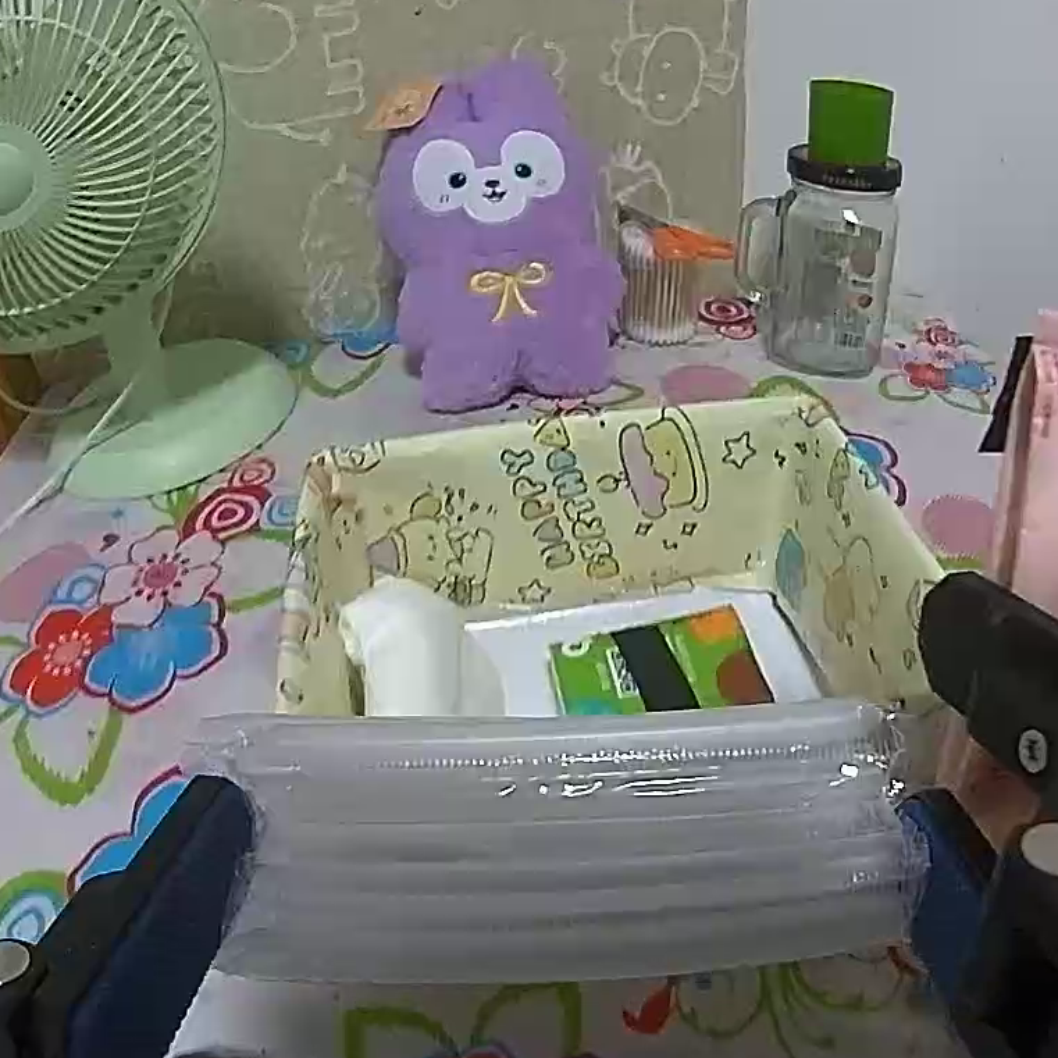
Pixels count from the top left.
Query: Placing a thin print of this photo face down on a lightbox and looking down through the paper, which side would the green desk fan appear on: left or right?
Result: right
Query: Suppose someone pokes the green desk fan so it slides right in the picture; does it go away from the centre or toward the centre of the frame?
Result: toward the centre
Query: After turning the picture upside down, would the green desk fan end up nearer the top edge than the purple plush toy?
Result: no
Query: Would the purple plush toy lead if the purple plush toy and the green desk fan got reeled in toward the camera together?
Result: no
